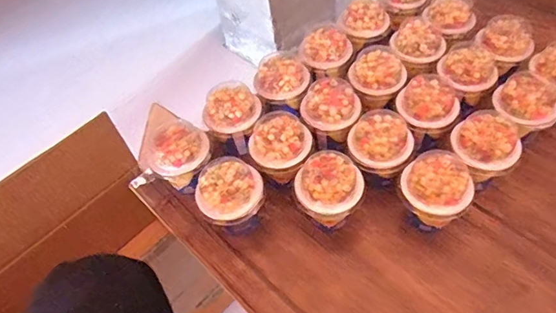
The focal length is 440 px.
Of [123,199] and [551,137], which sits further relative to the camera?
[123,199]

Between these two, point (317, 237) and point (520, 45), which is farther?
point (520, 45)

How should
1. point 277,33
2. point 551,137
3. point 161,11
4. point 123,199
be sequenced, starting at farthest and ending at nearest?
point 161,11 → point 277,33 → point 123,199 → point 551,137

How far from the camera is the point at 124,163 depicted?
2.761 ft

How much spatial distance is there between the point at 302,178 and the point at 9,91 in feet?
3.98

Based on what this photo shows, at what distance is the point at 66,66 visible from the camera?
4.563 ft

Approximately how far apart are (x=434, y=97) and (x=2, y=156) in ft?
4.28

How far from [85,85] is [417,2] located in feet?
3.64

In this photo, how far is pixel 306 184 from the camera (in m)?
0.44

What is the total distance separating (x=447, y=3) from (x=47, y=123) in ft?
3.95

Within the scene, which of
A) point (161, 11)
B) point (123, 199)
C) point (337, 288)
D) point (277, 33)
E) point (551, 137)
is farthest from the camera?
point (161, 11)

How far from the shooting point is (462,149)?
446 millimetres

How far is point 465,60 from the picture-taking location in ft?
1.68

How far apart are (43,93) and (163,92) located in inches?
13.92

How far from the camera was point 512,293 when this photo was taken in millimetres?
419

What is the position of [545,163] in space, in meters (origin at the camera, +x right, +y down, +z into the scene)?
(0.308, 0.009, 0.490)

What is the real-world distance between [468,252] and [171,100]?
3.592 ft

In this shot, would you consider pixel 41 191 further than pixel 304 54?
Yes

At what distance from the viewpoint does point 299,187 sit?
1.469 feet

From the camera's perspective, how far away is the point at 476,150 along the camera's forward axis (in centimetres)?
43.8

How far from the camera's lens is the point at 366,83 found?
20.49 inches

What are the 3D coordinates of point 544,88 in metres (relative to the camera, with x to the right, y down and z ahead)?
(0.292, -0.074, 0.468)

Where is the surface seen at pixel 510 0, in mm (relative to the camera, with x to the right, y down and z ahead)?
(369, -248, 681)
